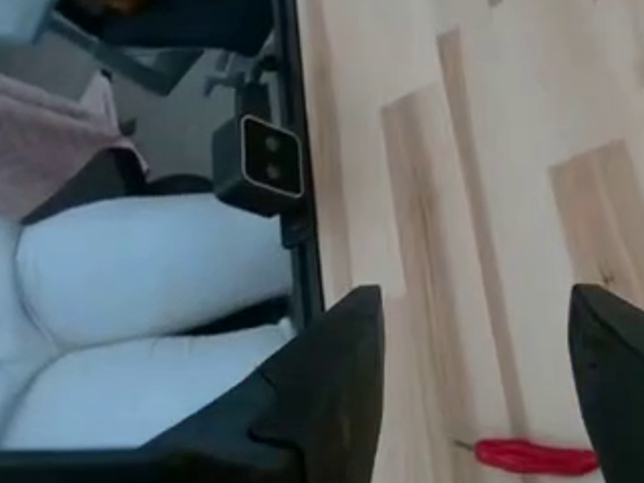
Along the viewing direction, how far away is the spot at pixel x=306, y=166 in cm? Answer in JSON.
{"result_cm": 39.7}
So which is further, the spot at pixel x=7, y=166 or the spot at pixel x=477, y=411? Answer in JSON.
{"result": "spot at pixel x=7, y=166"}
Depth of the red chili at x=538, y=457 from the viewer in cm? Answer in JSON.
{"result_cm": 25.8}
dist the spot at pixel x=180, y=29 to the red chili at x=538, y=457 in cm? Answer in JSON.
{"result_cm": 106.4}
Not the pixel distance, the real one: how far is the spot at pixel x=306, y=166 from the spot at pixel x=486, y=99 in cm? Answer in JSON.
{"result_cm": 12.1}
Which is the more faraway one, the spot at pixel x=459, y=55 or the spot at pixel x=546, y=461? Answer in JSON.
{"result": "spot at pixel x=459, y=55"}
camera distance: the spot at pixel x=486, y=99 less than the spot at pixel x=180, y=29? Answer in JSON.
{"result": true}
What distance is there between the spot at pixel x=477, y=411 and the spot at pixel x=459, y=55 in cm? Answer in JSON.
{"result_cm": 18.3}
